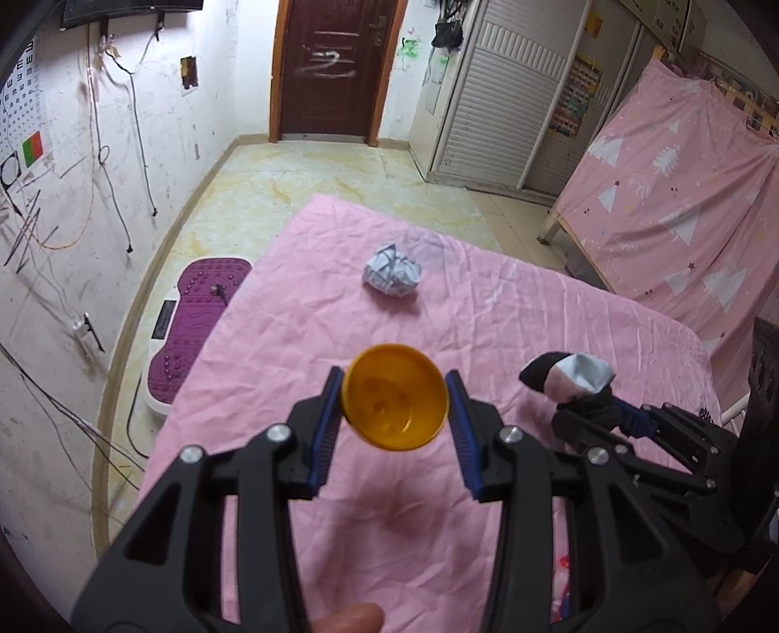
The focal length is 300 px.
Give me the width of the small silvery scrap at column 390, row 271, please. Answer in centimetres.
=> 3.7 cm
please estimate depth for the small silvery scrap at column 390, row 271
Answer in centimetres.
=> 20.1 cm
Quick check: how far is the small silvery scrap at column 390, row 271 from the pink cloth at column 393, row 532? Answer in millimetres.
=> 159 mm
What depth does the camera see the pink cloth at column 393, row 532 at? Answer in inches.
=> 4.6 in
